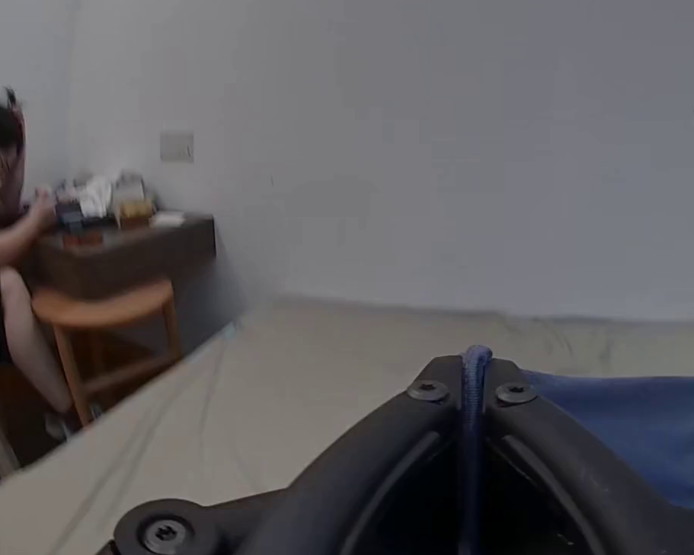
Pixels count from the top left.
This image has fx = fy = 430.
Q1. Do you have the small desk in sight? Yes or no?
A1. Yes.

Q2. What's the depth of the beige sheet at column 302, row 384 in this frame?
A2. 1.017 m.

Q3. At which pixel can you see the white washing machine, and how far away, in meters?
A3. White washing machine not visible.

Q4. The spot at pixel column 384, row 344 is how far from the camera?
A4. 1.184 m.

